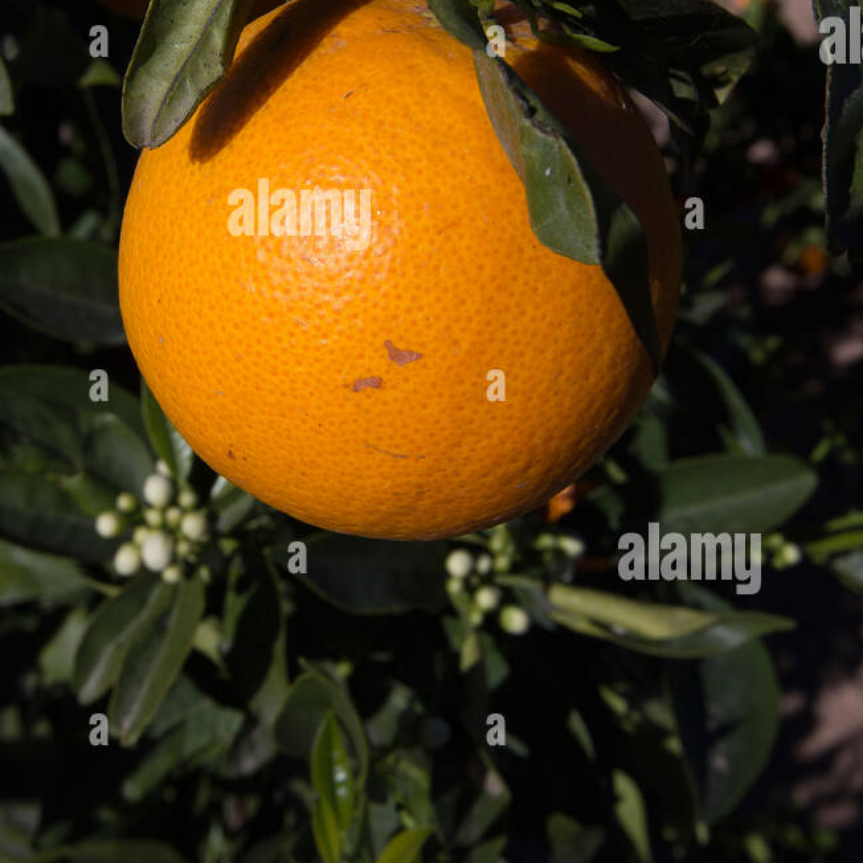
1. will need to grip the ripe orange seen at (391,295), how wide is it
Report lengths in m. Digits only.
0.08
